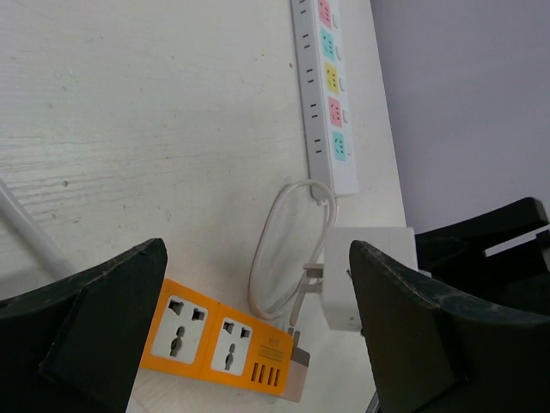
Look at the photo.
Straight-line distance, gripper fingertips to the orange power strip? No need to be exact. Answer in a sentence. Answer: From the fingertips, the distance to the orange power strip comes to 10cm.
